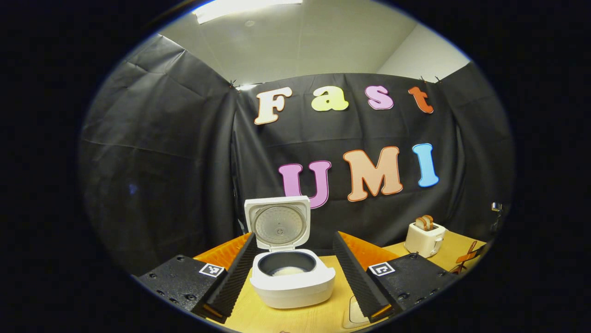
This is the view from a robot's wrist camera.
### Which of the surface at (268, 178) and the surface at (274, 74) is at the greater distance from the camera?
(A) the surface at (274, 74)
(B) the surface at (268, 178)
A

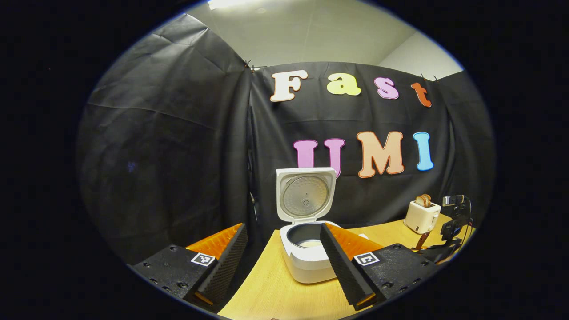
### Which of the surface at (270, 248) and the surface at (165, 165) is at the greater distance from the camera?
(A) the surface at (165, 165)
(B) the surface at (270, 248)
B

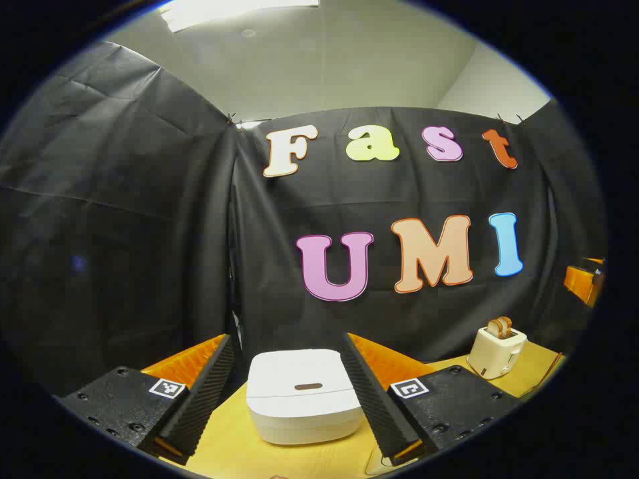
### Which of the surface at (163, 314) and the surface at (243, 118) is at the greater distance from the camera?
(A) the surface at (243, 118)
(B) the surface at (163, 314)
A

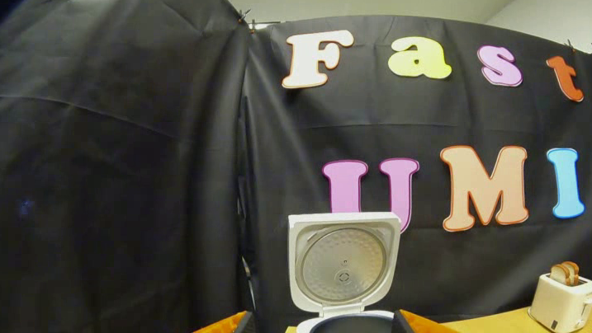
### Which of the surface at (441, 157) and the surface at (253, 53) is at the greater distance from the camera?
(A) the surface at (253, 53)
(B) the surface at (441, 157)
A

